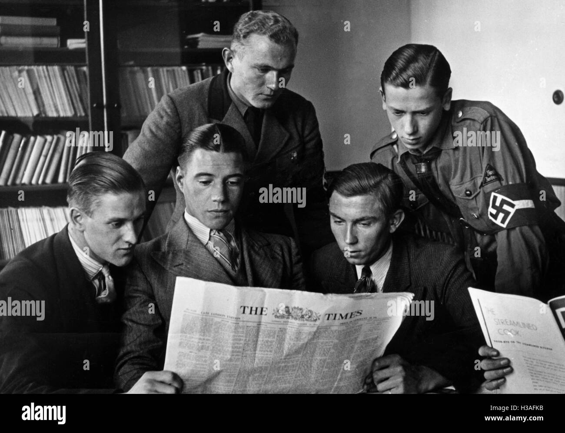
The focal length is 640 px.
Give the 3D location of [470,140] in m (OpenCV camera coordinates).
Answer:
(0.50, -0.20, 1.72)

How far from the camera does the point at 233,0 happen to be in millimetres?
1641

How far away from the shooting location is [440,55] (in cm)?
170

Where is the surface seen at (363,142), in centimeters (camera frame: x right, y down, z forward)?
(21, -19, 169)

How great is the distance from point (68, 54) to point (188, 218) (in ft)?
1.66

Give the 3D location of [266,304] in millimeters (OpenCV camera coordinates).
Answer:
(-38, 212, 1546)

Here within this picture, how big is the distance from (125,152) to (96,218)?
0.59ft

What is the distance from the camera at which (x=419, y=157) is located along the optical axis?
170cm

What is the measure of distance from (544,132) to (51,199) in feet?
4.34

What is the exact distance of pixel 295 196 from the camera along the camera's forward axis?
5.44ft

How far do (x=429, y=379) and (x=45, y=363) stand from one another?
961 millimetres

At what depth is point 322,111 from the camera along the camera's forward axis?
1.68 m

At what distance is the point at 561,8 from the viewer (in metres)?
1.78

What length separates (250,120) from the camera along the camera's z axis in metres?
1.62

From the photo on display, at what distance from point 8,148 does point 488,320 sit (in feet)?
4.27

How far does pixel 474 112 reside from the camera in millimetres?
1720

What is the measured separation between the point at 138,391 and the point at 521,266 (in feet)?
3.49

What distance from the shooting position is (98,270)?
156 centimetres
